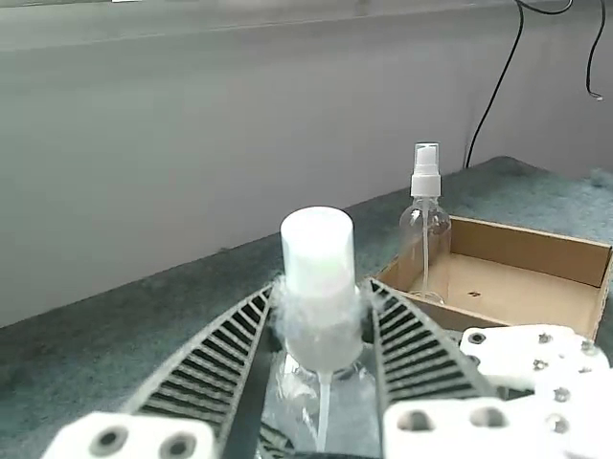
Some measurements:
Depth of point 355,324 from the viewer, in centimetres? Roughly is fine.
About 12 centimetres

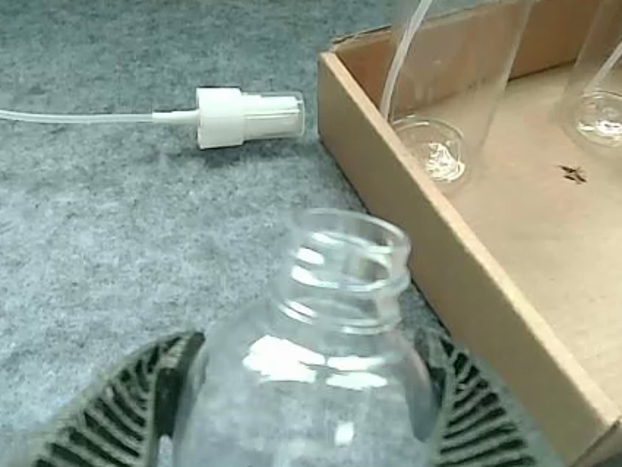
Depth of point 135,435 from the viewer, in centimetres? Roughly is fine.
About 10 centimetres

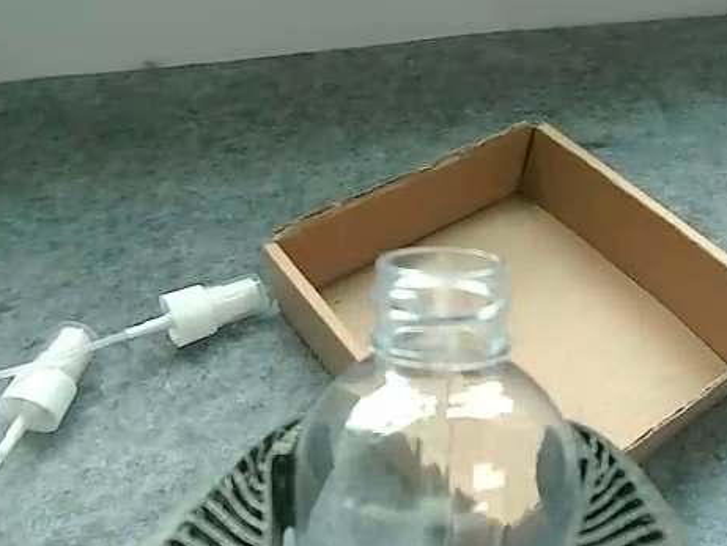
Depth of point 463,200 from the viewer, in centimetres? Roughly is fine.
About 36 centimetres

